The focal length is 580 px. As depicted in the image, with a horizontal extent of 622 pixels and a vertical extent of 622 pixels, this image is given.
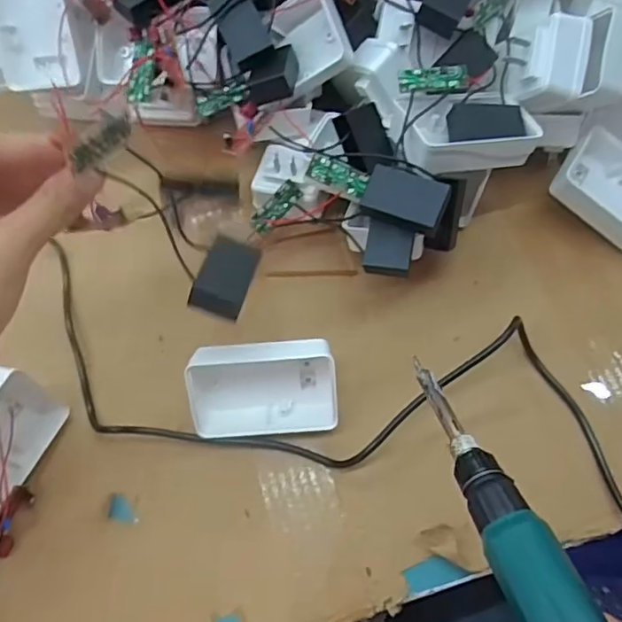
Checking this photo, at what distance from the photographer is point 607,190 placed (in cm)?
43.0

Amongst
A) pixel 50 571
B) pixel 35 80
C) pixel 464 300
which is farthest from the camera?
pixel 35 80

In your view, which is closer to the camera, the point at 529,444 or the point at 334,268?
the point at 529,444

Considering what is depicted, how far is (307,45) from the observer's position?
0.424m

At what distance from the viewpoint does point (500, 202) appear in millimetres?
437

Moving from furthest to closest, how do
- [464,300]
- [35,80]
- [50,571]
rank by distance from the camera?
[35,80] → [464,300] → [50,571]

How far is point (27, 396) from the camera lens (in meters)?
0.381

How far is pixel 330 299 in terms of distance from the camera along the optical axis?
414mm

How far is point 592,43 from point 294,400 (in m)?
0.298

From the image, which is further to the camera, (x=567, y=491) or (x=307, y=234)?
(x=307, y=234)

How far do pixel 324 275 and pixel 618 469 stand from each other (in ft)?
0.749

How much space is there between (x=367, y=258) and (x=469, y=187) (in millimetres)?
100

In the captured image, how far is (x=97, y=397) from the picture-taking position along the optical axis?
0.390 metres

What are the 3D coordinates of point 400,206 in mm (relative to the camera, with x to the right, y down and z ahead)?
(54, -63, 347)

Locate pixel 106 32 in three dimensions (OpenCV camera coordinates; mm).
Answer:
(-152, -207, 431)

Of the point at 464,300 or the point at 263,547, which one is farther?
the point at 464,300

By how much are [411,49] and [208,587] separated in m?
0.383

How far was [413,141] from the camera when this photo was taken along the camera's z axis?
1.204ft

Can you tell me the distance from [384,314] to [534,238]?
5.00 inches

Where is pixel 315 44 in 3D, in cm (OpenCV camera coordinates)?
(0.4, -19.4, 42.2)

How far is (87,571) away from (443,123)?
369 mm

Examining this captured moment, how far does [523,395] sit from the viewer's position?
15.05 inches

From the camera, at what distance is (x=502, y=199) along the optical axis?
0.438 meters
